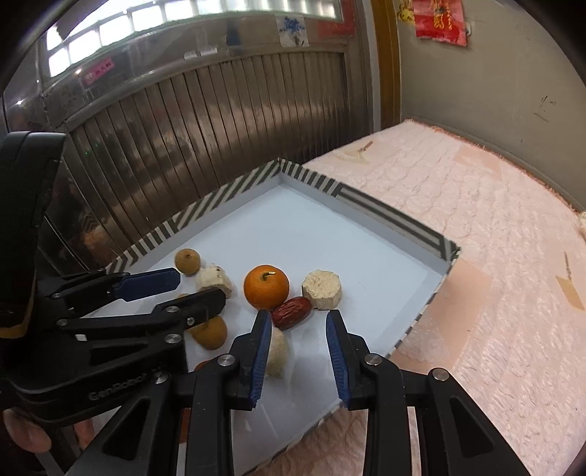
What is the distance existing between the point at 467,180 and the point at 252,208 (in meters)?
0.317

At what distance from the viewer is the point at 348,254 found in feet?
0.623

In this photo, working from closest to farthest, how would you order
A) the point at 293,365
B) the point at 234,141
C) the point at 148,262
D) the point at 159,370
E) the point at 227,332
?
the point at 159,370 < the point at 293,365 < the point at 227,332 < the point at 148,262 < the point at 234,141

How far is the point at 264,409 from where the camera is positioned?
118 millimetres

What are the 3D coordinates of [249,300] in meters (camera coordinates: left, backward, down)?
(0.031, -0.153, 0.028)

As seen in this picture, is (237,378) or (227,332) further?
(227,332)

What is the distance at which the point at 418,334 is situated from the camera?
5.34 inches

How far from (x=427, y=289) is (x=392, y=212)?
6.9 cm

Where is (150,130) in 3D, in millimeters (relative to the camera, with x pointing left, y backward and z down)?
(220, -251, -199)

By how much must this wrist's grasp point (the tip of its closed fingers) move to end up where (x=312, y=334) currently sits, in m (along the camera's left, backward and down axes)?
(-0.011, -0.020, 0.014)

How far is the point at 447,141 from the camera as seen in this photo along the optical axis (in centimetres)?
35.5

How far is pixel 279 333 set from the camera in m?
0.135

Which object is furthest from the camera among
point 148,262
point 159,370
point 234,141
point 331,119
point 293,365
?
point 331,119

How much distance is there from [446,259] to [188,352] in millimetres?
213

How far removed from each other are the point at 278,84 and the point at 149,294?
434 mm

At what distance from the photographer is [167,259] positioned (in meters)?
0.219

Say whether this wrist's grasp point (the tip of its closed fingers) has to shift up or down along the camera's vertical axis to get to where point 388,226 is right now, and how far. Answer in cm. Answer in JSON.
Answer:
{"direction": "up", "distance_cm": 6.6}

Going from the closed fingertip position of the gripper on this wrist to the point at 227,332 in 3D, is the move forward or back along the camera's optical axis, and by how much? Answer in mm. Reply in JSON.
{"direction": "forward", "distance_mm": 28}

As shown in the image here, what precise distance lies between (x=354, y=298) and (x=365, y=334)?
3.0 centimetres

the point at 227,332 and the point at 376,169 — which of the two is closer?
the point at 227,332

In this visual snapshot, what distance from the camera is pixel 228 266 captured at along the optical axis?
0.656 ft

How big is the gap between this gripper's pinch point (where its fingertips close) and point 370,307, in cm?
6.0

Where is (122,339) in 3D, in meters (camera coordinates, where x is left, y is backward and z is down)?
(0.068, -0.067, 0.032)

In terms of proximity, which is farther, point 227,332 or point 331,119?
point 331,119

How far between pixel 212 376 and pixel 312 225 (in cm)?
17.7

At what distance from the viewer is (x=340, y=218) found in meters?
0.221

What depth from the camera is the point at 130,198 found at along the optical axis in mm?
284
